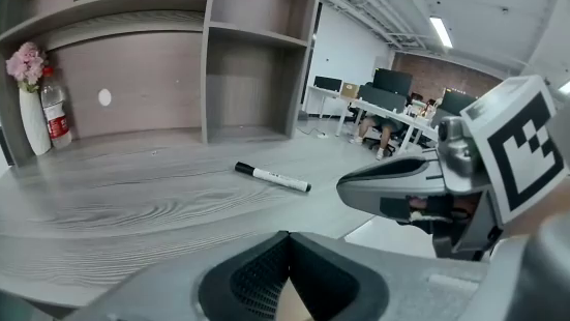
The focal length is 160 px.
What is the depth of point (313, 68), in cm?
333.0
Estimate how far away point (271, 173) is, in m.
0.29
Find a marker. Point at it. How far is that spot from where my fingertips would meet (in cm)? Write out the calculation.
Where the fingertips would meet: at (300, 229), depth ≈ 11.0 cm
Marker: at (271, 176), depth ≈ 28.2 cm
Forward = object depth - fingertip depth = 28.2 - 11.0 = 17.2 cm
Right of the fingertips ≈ -4.0 cm
Down from the fingertips ≈ -1.8 cm
Distance = sqrt(forward^2 + right^2 + down^2) = sqrt(17.2^2 + (-4.0)^2 + (-1.8)^2) = 17.8 cm
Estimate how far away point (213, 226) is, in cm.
18.3
